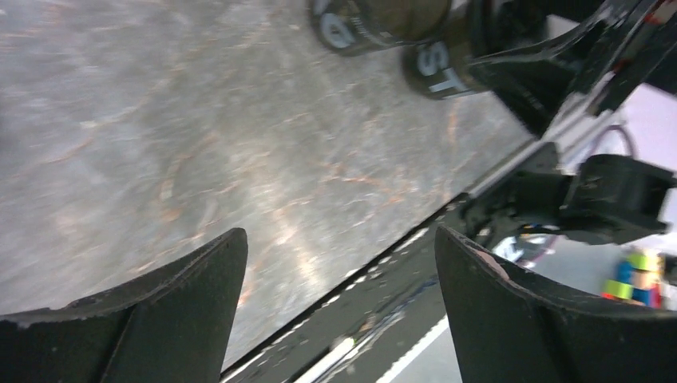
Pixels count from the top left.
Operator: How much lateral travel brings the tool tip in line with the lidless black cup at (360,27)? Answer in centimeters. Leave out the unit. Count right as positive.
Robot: 1.4
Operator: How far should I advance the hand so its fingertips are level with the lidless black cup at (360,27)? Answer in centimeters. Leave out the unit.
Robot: 15.3
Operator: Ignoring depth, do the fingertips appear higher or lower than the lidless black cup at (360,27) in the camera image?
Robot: lower
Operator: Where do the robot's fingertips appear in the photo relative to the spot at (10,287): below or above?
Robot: above
